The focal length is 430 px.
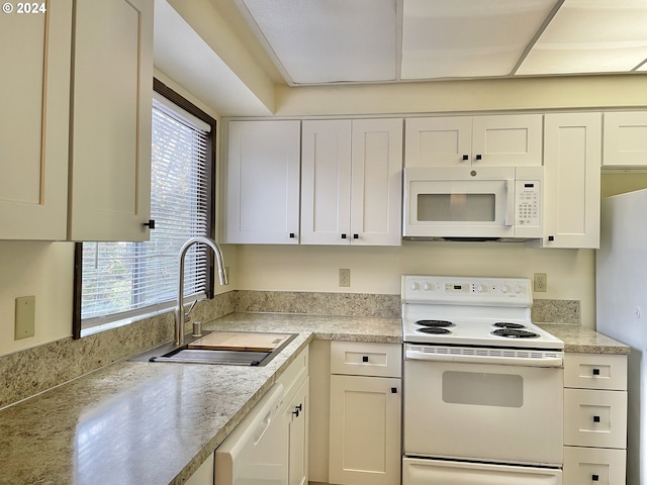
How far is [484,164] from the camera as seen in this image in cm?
244

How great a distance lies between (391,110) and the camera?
8.29 ft

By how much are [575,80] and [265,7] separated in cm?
178

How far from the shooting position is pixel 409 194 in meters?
2.42

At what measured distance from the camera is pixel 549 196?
2398 millimetres

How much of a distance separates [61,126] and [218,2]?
106 cm

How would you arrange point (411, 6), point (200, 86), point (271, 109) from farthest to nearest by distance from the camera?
point (271, 109), point (200, 86), point (411, 6)

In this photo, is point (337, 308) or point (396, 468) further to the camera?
point (337, 308)

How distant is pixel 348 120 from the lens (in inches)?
101

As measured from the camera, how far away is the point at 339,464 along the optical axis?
7.47 ft

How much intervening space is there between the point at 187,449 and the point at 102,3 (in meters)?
1.09

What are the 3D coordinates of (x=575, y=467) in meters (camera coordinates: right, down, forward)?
(1.22, 1.09, 2.09)

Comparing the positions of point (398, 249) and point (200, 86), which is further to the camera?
point (398, 249)

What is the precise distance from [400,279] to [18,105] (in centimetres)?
227

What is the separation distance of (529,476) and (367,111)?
82.2 inches

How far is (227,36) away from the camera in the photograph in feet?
6.20

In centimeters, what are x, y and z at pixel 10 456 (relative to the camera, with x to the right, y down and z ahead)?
(-66, 45, 90)

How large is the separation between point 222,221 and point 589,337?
2151mm

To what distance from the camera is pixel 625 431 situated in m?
2.08

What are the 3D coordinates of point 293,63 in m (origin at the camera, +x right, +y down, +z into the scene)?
(-0.15, -0.93, 2.22)

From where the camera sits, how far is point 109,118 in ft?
3.65

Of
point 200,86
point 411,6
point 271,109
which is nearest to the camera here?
point 411,6
